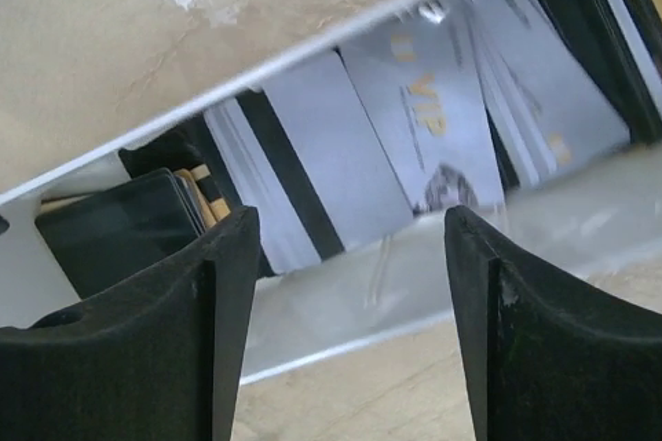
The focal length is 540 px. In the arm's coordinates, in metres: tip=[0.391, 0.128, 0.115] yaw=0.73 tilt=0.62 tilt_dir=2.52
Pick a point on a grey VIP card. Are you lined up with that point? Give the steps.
Grey VIP card: pixel (412, 73)
Spot straight below the gripper: (387, 130)
Gap right in the picture ~ 0.011 m
Gap up in the picture ~ 0.025 m
Picture right, in the arm's axes = (cos(yaw), sin(yaw)) = (cos(0.73), sin(0.73)) = (0.745, 0.667)
Picture up, in the arm's axes = (-sin(yaw), cos(yaw)) = (-0.667, 0.745)
Move = gap right * picture right + gap up * picture up = 0.011 * (0.745, 0.667) + 0.025 * (-0.667, 0.745) = (-0.008, 0.026) m
Goal = tip + move = (0.391, 0.128) + (-0.008, 0.026) = (0.383, 0.154) m
Length of the move = sqrt((-0.008)**2 + 0.026**2) = 0.027 m
Lined up (within 0.02 m)? 0.027 >= 0.02, so no
